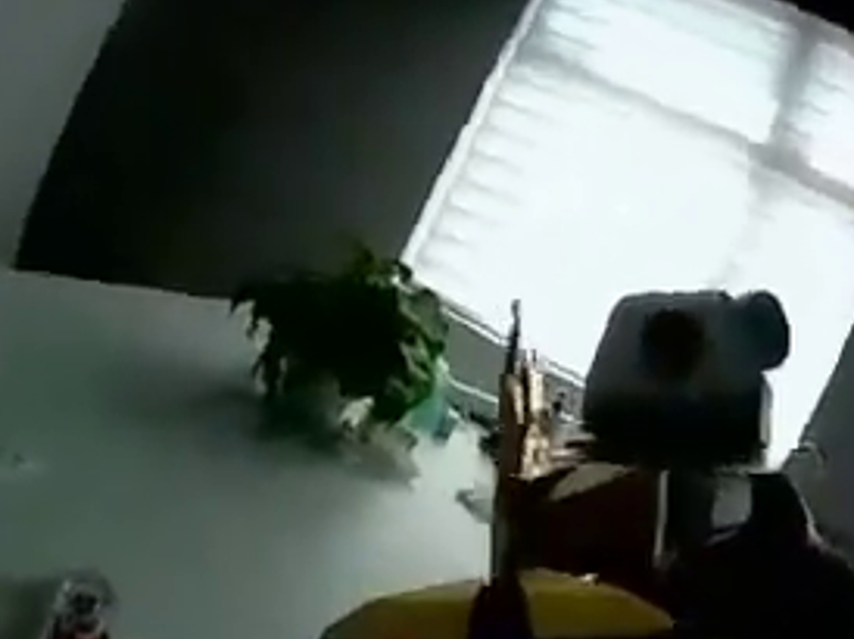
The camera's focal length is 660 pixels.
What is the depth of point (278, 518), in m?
0.798
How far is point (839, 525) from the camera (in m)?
2.061
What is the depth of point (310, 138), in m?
2.926
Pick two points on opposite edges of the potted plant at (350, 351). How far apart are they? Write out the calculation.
Actual size ≈ 30.2 cm
Edge pixels: (326, 273), (374, 428)
Size in the image = √((374 − 326)² + (428 − 273)²) = 162 px
